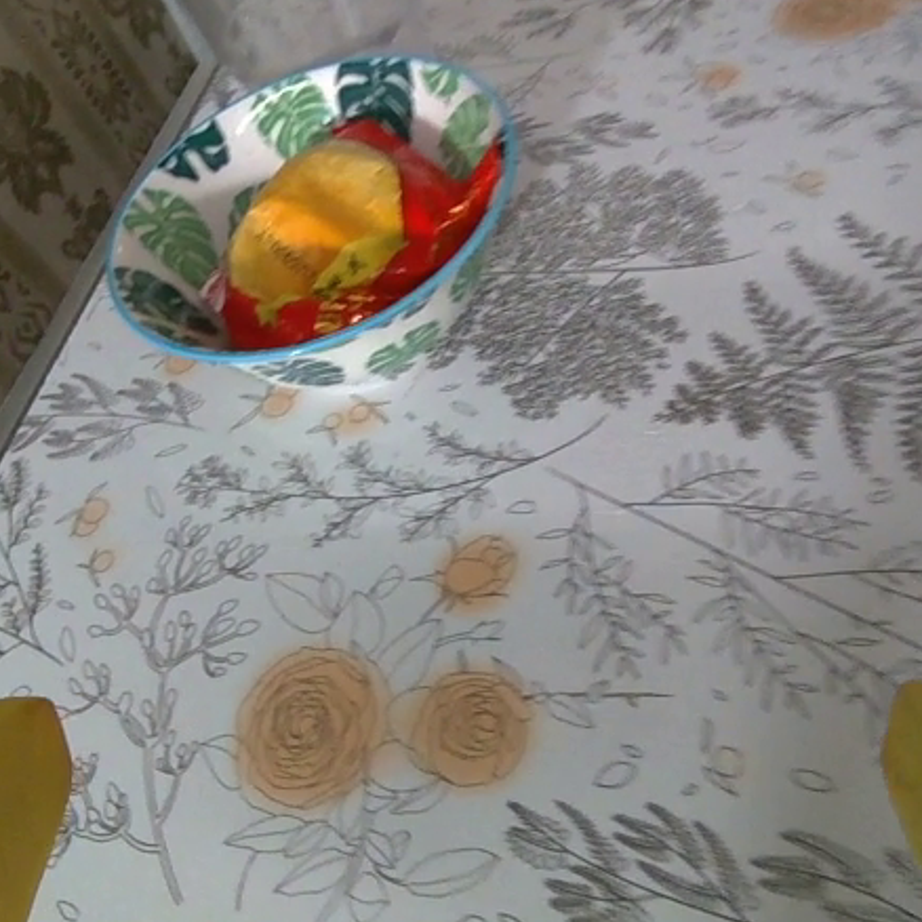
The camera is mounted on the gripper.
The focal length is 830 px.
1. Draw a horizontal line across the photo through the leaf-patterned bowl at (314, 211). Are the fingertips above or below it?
Below.
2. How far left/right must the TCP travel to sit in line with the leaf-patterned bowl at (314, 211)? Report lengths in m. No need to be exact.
0.04 m to the left.
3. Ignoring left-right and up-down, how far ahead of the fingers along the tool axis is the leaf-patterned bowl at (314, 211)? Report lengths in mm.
178 mm.
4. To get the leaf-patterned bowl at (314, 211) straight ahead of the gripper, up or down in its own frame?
Up.
